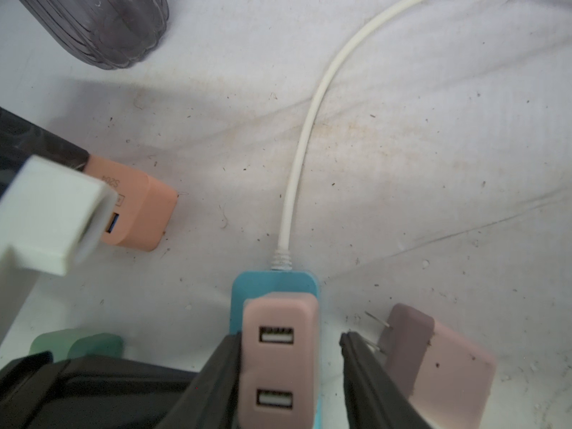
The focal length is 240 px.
Q: Estimate depth: the surface at column 283, row 75. Report lengths in cm. Round it.
A: 20
Q: Please tell me the depth of the surface at column 405, row 179 as seen from the camera. Report lengths in cm. Round it.
A: 17
Q: Estimate depth: the surface at column 276, row 151. Report lengths in cm. Round it.
A: 18
